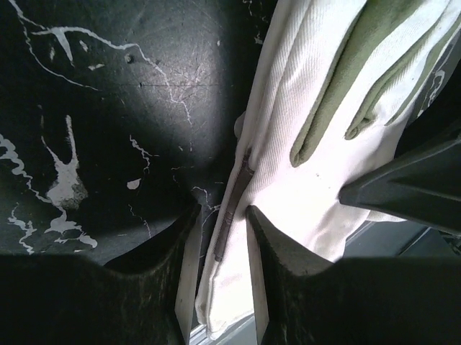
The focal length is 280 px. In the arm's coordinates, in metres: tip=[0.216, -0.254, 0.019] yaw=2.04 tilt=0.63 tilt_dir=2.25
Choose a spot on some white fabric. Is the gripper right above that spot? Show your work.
White fabric: pixel (297, 198)
Going straight down, the gripper lands at: (223, 209)
Gap right in the image ≈ 0.046 m
Gap up in the image ≈ -0.011 m, after correcting for the viewing angle (in raw pixels, the point is above the landing spot)
Image right, in the arm's axes = (cos(yaw), sin(yaw)) = (cos(2.04), sin(2.04)) = (-0.452, 0.892)
Image up, in the arm's axes = (-sin(yaw), cos(yaw)) = (-0.892, -0.452)
Move = gap right × image right + gap up × image up = 0.046 × (-0.452, 0.892) + (-0.011) × (-0.892, -0.452) = (-0.011, 0.046) m
Goal = tip + move = (0.216, -0.254) + (-0.011, 0.046) = (0.205, -0.208) m
Distance to move = √((-0.011)² + 0.046²) = 0.047 m
Lined up (within 0.02 m)? 0.047 ≥ 0.02, so no
